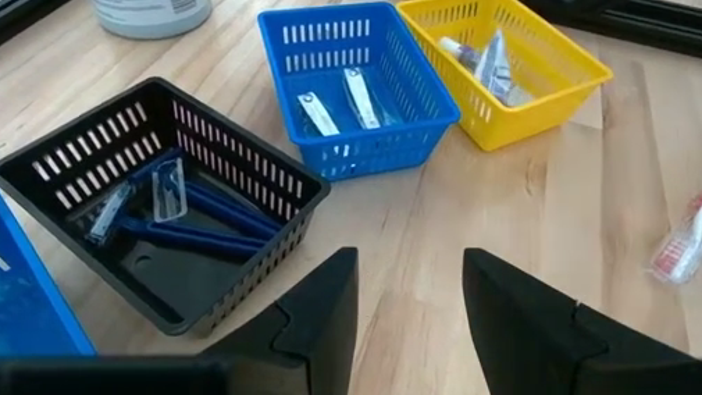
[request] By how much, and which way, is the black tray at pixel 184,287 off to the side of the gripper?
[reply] Left by 121mm
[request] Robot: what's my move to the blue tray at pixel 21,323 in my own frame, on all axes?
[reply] Left by 193mm, then down by 88mm, then forward by 98mm
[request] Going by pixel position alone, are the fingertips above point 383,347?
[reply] Yes
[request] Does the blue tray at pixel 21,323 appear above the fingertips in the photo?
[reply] No
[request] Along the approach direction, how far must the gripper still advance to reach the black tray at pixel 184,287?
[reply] Around 132mm
